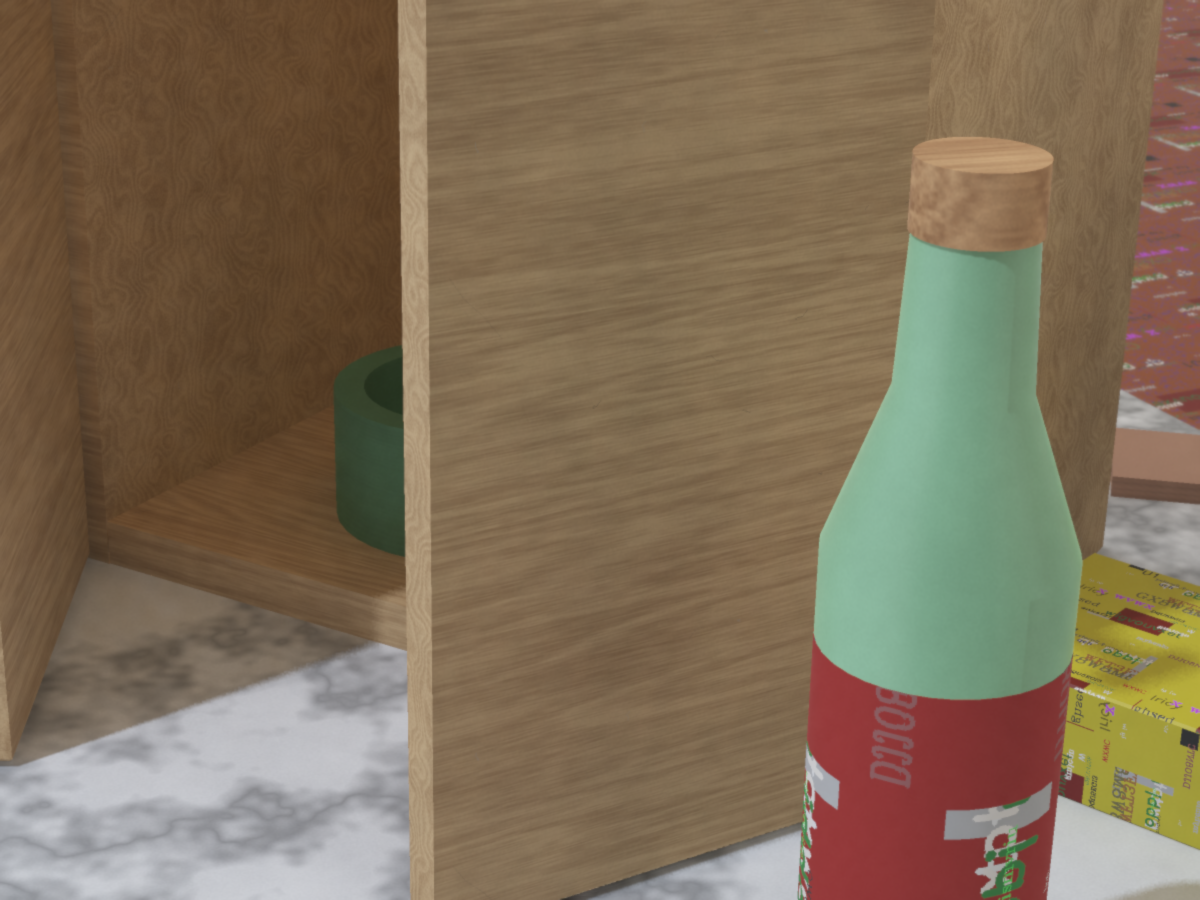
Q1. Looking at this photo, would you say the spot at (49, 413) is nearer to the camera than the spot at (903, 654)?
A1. Nope

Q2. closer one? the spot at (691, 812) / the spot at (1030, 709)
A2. The spot at (1030, 709)

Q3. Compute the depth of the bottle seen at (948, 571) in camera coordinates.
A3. 51.0 centimetres

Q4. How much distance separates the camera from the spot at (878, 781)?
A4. 53.2 centimetres

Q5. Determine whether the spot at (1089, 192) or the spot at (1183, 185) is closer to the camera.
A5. The spot at (1089, 192)

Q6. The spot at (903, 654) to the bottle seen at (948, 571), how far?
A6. 2.2 centimetres

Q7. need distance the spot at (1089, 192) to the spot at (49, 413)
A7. 34.9 centimetres

